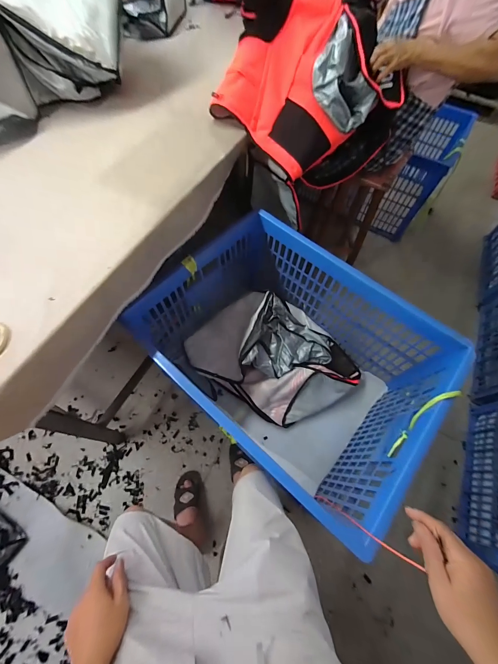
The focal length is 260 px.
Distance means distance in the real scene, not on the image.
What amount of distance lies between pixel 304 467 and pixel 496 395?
0.86 meters

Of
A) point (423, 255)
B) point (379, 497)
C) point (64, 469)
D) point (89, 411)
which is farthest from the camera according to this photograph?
point (423, 255)

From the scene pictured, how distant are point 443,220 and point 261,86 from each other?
131.8cm

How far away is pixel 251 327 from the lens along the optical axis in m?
0.96

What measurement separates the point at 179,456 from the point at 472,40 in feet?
5.13

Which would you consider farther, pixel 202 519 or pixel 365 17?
pixel 202 519

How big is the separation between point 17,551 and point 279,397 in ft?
3.46

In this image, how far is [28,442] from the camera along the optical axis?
1062 millimetres

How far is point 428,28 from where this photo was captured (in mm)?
714

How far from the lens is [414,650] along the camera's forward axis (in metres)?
0.83

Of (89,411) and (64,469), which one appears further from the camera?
(89,411)

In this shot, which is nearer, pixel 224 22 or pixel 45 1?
pixel 45 1

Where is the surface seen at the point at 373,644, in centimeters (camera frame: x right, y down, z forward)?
(41.7, 104.3, 87.6)

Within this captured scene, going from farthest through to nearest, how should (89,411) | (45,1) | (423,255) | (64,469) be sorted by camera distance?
(423,255), (89,411), (64,469), (45,1)

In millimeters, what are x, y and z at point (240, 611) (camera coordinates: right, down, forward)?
(-14, 450, 422)

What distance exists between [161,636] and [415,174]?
6.009ft

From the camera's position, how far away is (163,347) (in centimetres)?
99.0

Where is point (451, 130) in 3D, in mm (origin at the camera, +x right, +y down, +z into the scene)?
(1105, -1095, 1429)

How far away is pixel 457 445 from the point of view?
1118mm

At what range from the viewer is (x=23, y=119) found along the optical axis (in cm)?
75.8

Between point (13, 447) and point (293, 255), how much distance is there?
4.340ft

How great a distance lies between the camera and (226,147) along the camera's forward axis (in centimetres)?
78.0

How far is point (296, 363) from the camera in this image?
1.01 meters
